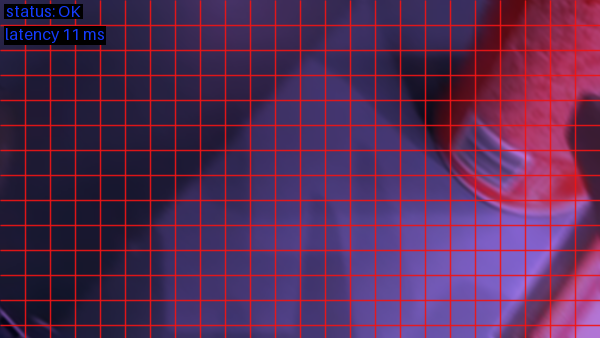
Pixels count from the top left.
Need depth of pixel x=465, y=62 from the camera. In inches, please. ~10 inches
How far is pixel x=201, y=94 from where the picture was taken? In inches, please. ~11 inches
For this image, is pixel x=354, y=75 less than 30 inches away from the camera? yes
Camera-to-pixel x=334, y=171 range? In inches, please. ~11 inches
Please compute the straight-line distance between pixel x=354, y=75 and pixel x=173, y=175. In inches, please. ~3 inches
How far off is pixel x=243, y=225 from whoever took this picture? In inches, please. ~10 inches
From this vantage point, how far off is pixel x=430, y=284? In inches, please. ~10 inches
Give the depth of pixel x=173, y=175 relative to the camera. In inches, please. ~11 inches
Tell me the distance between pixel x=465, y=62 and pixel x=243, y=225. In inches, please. ~4 inches
